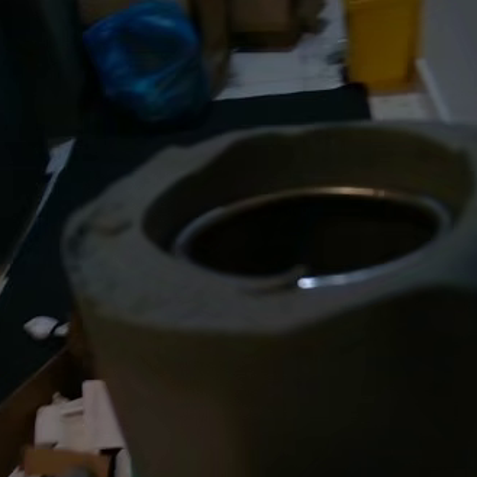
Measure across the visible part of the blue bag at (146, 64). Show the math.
Actual span ≈ 29.2 cm
Edges: (102, 82), (199, 45)
Span in pixels = √((199 − 102)² + (82 − 45)²) = 104 px
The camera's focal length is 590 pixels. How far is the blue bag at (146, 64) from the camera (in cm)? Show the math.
Distance = focal length × actual span ÷ span in pixels = 590 × 29.2 ÷ 104 = 165.7 cm
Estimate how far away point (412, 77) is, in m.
1.652
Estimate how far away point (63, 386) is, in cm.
87.0
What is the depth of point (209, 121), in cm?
166.9
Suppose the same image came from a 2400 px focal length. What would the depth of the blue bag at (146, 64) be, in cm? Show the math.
Distance = focal length × actual span ÷ span in pixels = 2400 × 29.2 ÷ 104 = 673.8 cm
